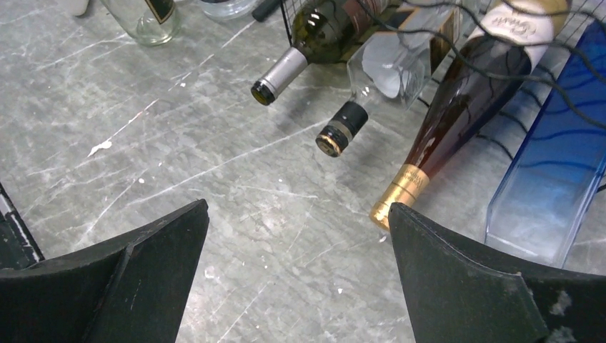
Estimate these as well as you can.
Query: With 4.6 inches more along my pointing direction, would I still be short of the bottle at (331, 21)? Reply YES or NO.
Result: YES
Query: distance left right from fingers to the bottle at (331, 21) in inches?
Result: right by 1.2
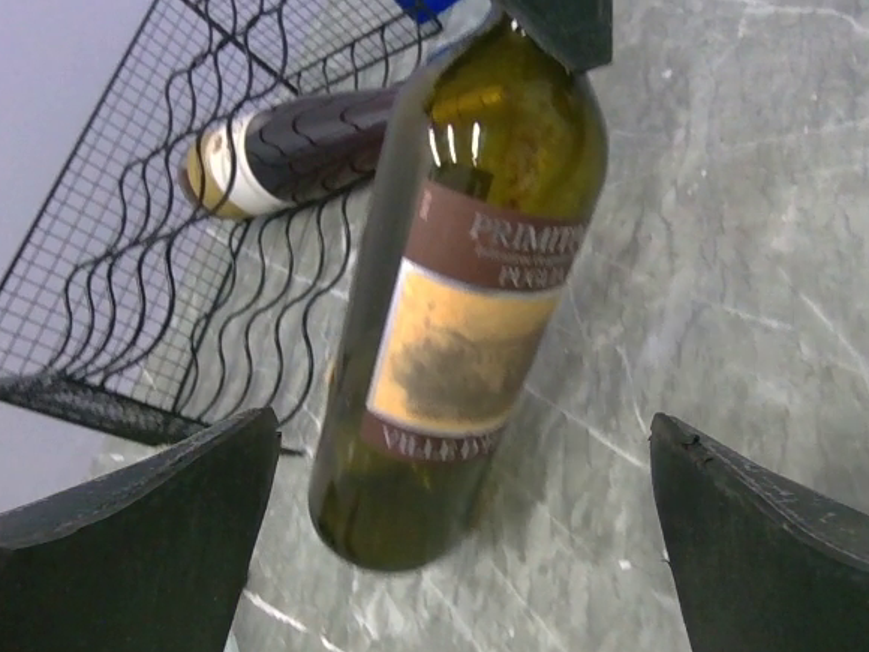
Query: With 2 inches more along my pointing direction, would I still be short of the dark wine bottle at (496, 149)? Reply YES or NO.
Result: YES
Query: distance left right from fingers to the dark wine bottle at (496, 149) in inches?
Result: right by 0.3
